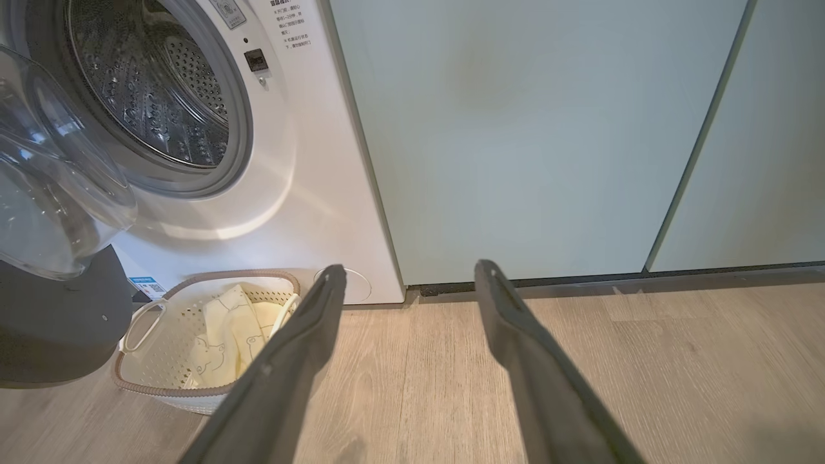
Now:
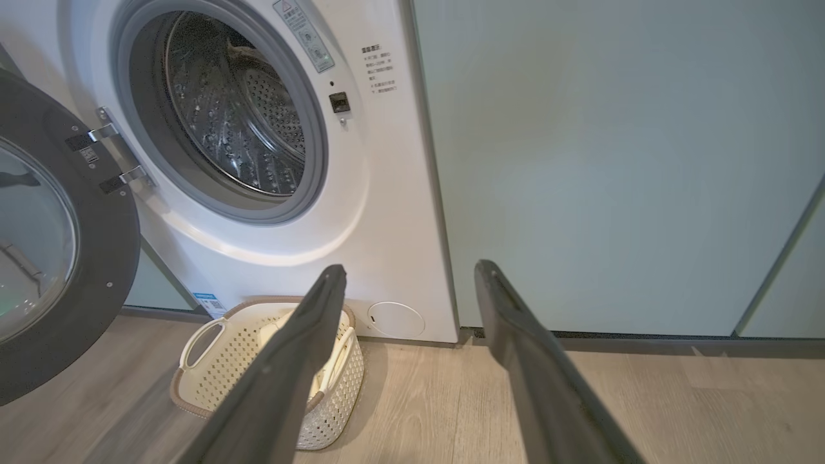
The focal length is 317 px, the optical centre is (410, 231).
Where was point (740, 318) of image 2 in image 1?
[648, 255]
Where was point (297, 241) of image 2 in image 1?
[232, 213]
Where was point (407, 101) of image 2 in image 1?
[322, 57]
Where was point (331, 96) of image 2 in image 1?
[246, 54]
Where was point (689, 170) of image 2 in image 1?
[590, 117]
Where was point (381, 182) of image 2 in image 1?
[308, 143]
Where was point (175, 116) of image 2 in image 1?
[87, 87]
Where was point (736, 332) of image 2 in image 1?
[646, 269]
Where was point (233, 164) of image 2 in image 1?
[160, 139]
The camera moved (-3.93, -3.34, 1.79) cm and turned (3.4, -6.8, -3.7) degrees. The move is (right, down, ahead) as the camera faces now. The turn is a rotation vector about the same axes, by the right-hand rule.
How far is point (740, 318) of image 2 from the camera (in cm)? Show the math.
In image 1: (648, 255)
Lens distortion: too large to triangulate
Depth by eye ≈ 43.9 cm
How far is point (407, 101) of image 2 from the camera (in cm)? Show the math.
In image 1: (322, 57)
Lens distortion: small
Corrected for the turn = (322, 57) rotated by (-3.4, 6.8, 3.7) degrees = (373, 81)
Shift in x = 373 − 407 = -34 px
Pixels from centre = 373 − 410 = -37 px
Depth = (focal length × move right − pixels from centre × move ahead) ÷ shift = (317 × (-3.93) − (-37) × 1.79) ÷ (-34) = (-1245.81 − (-66.23)) ÷ (-34) = -1179.58 ÷ (-34) = 34.7 cm
